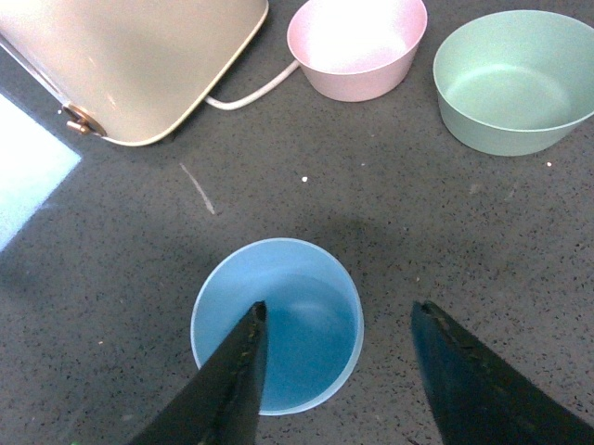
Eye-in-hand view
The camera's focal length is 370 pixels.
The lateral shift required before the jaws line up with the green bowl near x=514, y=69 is 6.7 inches right.
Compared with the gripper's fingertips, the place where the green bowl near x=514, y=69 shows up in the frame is higher.
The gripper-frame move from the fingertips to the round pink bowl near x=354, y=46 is 1.8 inches right, 1.7 inches up and 12.3 inches forward.
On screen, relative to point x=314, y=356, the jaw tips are higher.
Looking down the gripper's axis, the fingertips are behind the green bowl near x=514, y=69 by 9.9 inches.
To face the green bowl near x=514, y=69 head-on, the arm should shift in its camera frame up.
